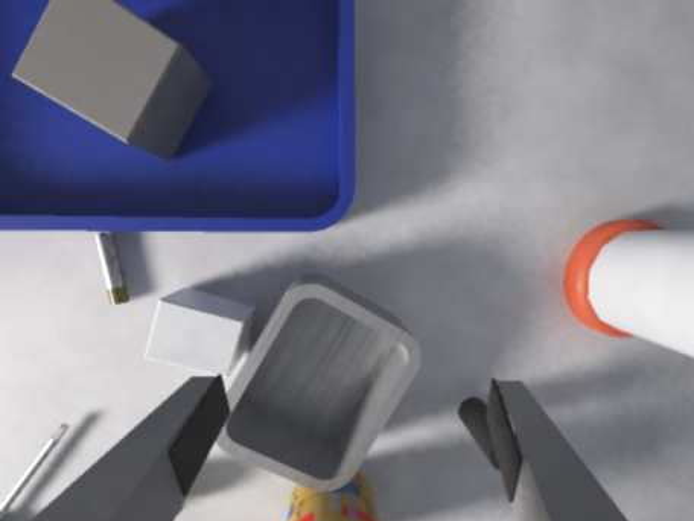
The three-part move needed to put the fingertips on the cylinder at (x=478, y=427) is 6.8 cm right, 13.7 cm down and 12.5 cm forward.
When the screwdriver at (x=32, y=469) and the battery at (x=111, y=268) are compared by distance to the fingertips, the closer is the battery.
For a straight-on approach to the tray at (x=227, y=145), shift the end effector 9.9 cm left and 4.1 cm up.
